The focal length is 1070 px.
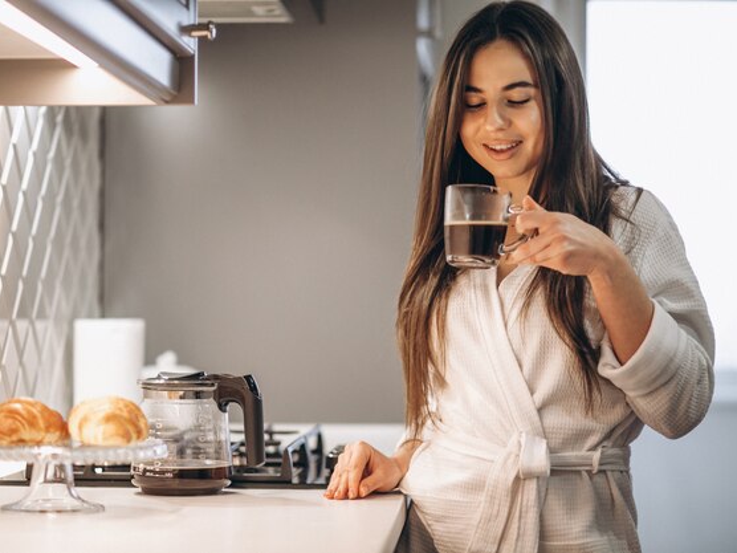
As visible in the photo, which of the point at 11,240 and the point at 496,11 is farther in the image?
the point at 11,240

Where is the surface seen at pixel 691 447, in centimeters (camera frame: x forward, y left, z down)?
(351, -105, 56)

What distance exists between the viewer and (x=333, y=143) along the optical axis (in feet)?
8.83

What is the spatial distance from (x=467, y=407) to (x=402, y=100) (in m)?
1.30

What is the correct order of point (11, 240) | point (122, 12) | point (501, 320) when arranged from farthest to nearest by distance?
point (11, 240) > point (501, 320) > point (122, 12)

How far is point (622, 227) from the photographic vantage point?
1.49 meters

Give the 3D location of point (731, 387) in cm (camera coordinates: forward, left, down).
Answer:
(354, -119, 37)

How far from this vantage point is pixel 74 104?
149cm

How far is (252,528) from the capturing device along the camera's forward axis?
51.6 inches

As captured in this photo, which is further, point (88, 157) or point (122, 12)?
point (88, 157)

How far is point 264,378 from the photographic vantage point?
2.69 metres

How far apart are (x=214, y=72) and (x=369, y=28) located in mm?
406

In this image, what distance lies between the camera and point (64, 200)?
2.42 metres

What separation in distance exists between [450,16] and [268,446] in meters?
1.75

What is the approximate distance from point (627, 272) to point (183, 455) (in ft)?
2.27

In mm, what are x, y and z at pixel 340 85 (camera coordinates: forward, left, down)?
(2689, 72, -479)

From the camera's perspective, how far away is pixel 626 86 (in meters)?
3.60

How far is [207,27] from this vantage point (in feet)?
4.93

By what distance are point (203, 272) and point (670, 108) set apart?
176 cm

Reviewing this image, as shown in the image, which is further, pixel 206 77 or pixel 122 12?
pixel 206 77

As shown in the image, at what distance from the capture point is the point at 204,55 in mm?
2702

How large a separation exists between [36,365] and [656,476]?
83.6 inches

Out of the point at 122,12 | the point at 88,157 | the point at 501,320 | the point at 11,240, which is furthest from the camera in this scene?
the point at 88,157
